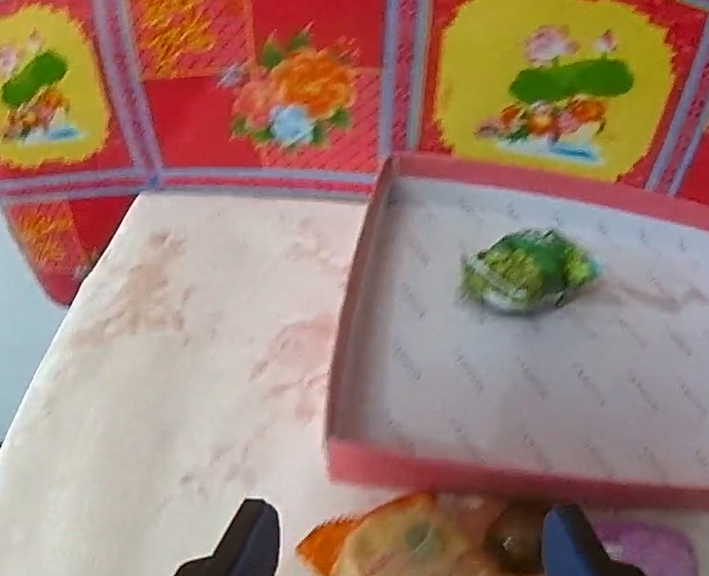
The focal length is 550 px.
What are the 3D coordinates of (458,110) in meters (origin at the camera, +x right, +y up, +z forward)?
(0.050, 0.090, 0.258)

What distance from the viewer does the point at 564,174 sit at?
27.0 cm

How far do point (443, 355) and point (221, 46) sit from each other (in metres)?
0.184

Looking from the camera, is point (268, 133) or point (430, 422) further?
point (268, 133)

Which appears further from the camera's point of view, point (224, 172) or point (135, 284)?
point (224, 172)

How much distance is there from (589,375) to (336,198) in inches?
6.63

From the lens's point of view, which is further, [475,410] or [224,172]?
[224,172]

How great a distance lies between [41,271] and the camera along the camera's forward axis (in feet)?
1.250

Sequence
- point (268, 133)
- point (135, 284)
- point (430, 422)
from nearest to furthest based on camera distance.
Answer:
point (430, 422) < point (135, 284) < point (268, 133)

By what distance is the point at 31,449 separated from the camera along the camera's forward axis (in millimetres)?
190

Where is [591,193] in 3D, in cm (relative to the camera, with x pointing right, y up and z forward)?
(12.7, 5.5, 27.2)

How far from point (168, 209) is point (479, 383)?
0.654ft

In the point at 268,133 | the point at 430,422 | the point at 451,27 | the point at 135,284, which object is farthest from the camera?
the point at 268,133

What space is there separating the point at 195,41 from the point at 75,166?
12.4cm

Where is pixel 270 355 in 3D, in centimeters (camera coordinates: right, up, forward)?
(-3.6, -2.8, 22.8)

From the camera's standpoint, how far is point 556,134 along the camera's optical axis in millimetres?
256

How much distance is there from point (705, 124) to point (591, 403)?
0.160 m

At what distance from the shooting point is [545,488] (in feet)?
0.524

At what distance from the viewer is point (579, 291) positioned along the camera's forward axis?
0.251 meters

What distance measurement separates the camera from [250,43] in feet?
0.802

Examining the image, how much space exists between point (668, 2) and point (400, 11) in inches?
4.85

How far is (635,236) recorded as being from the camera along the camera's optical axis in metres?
0.280

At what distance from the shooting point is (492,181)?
27.9 centimetres
